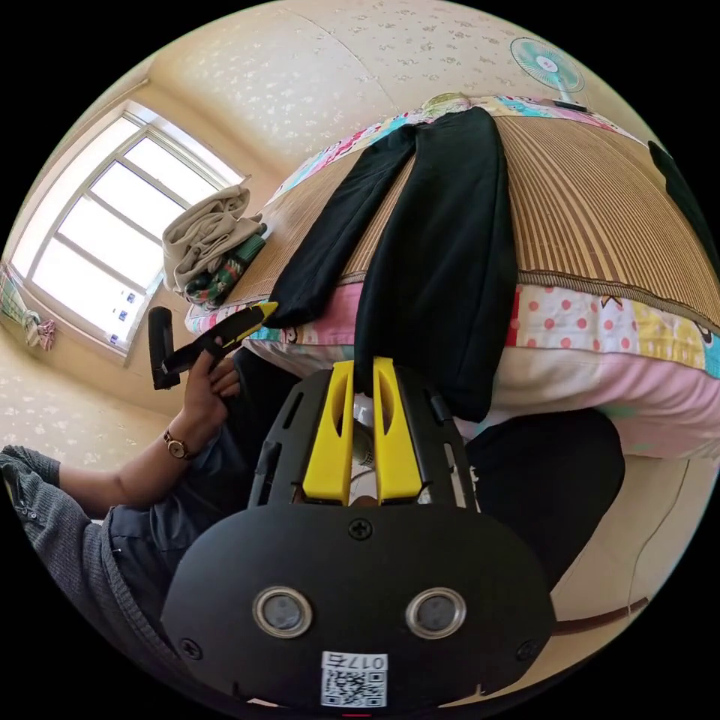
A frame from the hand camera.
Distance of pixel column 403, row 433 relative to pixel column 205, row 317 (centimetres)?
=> 79.9 cm
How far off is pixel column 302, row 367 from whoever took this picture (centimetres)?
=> 38.6 cm
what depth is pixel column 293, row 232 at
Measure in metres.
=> 0.431 m
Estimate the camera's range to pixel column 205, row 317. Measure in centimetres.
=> 61.1 cm
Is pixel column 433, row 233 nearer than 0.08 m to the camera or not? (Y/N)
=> N
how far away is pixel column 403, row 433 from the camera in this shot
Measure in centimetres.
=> 7.6 cm
